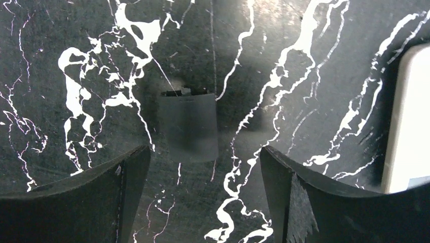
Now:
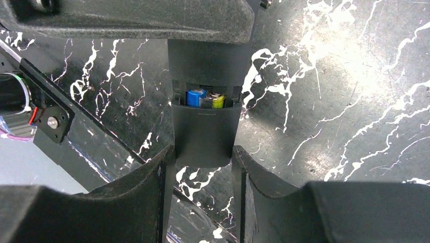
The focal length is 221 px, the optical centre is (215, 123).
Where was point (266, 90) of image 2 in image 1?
[105, 106]
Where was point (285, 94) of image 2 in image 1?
[132, 104]
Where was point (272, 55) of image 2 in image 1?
[86, 55]
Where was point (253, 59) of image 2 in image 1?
[63, 68]
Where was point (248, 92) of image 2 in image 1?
[83, 115]
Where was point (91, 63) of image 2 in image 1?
out of view
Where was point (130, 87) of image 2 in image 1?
out of view
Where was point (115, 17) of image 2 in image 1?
moved
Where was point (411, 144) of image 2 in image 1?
[300, 122]
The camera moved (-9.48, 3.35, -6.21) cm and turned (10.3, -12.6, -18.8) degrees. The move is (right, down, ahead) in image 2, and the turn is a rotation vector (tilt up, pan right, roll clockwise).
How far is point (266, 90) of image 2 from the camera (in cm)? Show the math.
In image 1: (105, 106)
Lens distortion: small
Corrected for the turn = (105, 106) rotated by (-10.3, 12.6, 18.8) degrees = (164, 121)
Disparity in x = 164 − 266 = -102 px
Pixels from centre = 164 − 215 = -51 px
Depth = (focal length × move right − pixels from centre × move ahead) / disparity = (221 × (-9.48) − (-51) × (-6.21)) / (-102) = (-2095.08 − 316.71) / (-102) = -2411.79 / (-102) = 23.6 cm
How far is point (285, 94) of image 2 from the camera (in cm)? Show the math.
In image 1: (132, 104)
Lens distortion: small
Corrected for the turn = (132, 104) rotated by (-10.3, 12.6, 18.8) degrees = (187, 127)
Disparity in x = 187 − 285 = -98 px
Pixels from centre = 187 − 215 = -28 px
Depth = (focal length × move right − pixels from centre × move ahead) / disparity = (221 × (-9.48) − (-28) × (-6.21)) / (-98) = (-2095.08 − 173.88) / (-98) = -2268.96 / (-98) = 23.2 cm
